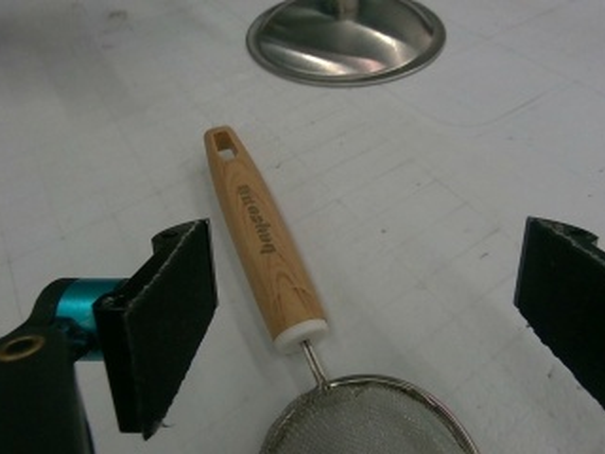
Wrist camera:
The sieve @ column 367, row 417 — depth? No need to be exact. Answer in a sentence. In camera coordinates, the sieve @ column 367, row 417 has a depth of 5 inches.
